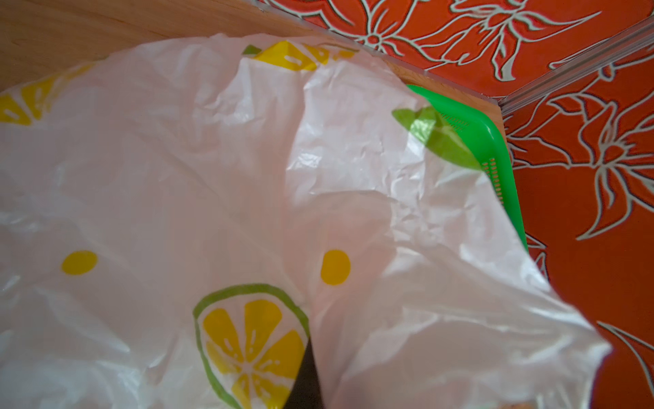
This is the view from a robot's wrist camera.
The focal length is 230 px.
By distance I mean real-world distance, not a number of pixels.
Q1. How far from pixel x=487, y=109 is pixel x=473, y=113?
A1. 29.0 centimeters

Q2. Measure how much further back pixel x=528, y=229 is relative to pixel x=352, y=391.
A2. 53.3 centimeters

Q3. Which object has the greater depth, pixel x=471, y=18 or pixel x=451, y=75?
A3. pixel x=451, y=75

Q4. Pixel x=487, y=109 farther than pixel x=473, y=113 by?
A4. 21.8 centimeters

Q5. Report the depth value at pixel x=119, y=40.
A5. 26.2 centimeters

